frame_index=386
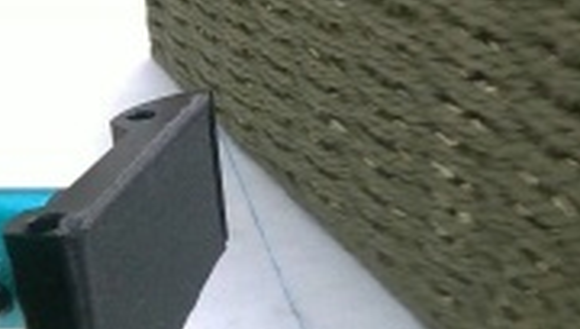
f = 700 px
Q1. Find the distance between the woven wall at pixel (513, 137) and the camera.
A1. It's about 6.1 inches away.

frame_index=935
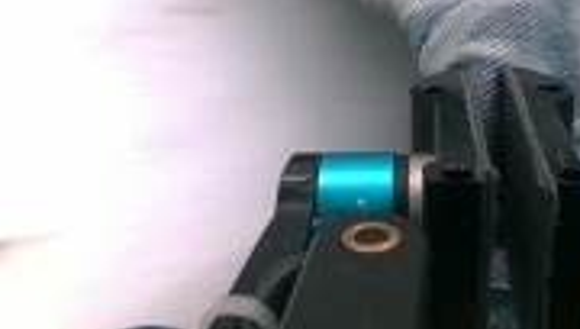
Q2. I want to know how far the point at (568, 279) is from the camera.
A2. 3.2 inches.

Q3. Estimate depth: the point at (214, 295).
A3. Looks like 5.6 inches.

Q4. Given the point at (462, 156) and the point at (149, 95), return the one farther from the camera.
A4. My answer is the point at (149, 95).

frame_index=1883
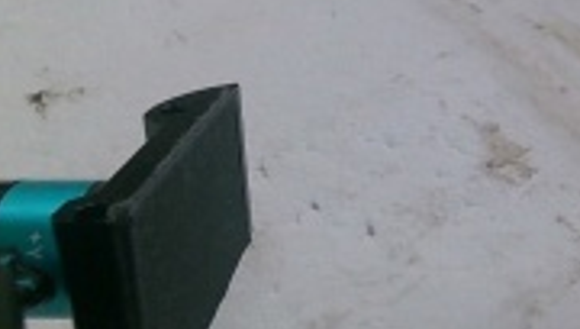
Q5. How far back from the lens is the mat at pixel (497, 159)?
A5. Somewhere near 6.9 inches.

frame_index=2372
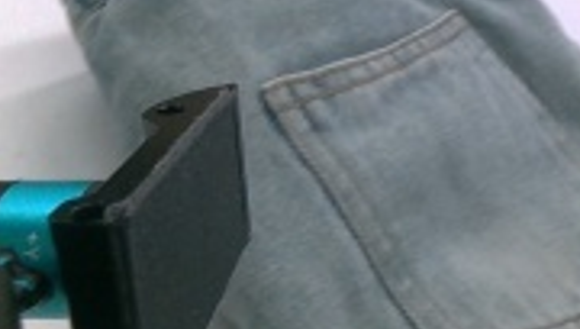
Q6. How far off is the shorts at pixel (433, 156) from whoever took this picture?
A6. Estimated at 8.0 inches.

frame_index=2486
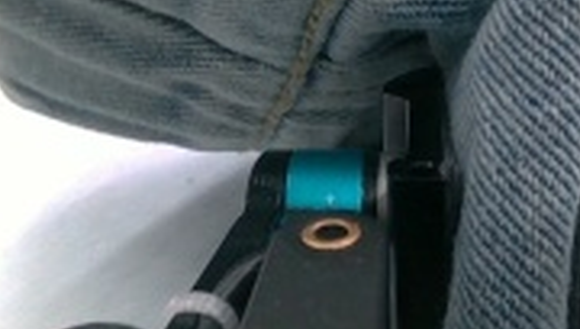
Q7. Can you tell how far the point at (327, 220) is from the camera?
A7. It's 3.1 inches away.

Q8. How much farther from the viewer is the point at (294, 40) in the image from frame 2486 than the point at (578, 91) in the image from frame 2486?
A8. 0.9 inches more distance.

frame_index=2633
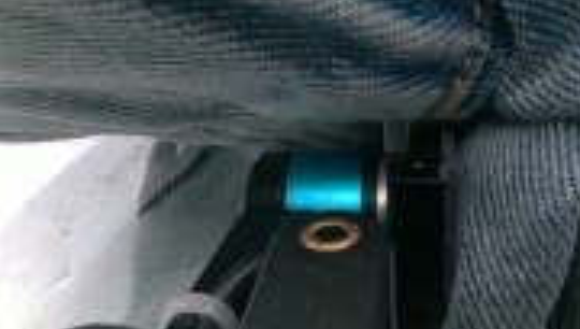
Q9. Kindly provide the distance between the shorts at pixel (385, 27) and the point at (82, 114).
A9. Looks like 1.8 inches.

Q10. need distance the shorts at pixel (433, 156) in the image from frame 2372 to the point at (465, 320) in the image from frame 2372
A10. About 1.9 inches apart.

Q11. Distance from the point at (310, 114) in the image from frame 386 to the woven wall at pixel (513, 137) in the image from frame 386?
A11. It's about 3.4 inches.

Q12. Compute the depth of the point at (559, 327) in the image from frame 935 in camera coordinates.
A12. The point at (559, 327) in the image from frame 935 sits about 3.3 inches away.

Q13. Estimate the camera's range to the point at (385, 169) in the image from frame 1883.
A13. 6.8 inches.

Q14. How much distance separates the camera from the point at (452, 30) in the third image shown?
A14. Around 8.5 inches.

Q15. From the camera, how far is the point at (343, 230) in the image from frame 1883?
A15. Depth: 6.3 inches.

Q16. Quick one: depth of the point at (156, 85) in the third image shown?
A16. 7.5 inches, roughly.

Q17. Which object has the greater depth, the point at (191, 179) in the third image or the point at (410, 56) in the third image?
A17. The point at (410, 56) in the third image is the more distant one.

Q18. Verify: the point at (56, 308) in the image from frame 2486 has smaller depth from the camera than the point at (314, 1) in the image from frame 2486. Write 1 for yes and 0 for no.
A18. 0

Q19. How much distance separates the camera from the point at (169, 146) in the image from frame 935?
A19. Depth: 6.4 inches.

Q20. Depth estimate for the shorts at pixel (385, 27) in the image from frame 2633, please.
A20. It's roughly 3.1 inches from the lens.

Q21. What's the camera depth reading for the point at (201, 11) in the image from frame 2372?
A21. Looks like 7.8 inches.

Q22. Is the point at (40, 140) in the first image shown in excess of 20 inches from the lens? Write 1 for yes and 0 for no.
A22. 0

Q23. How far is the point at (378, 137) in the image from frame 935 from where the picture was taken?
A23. The point at (378, 137) in the image from frame 935 sits about 6.5 inches away.

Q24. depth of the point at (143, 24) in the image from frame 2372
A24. Maybe 7.9 inches.

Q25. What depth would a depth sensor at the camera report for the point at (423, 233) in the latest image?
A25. I'd say 3.5 inches.

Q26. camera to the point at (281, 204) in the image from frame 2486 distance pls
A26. Looks like 3.6 inches.

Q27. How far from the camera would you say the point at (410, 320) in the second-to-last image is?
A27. It's about 3.5 inches away.

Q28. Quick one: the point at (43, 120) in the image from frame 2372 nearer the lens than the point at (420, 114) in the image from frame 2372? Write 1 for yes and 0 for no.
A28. 0

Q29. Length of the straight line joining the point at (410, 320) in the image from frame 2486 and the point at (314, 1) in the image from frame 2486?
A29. Roughly 1.7 inches.

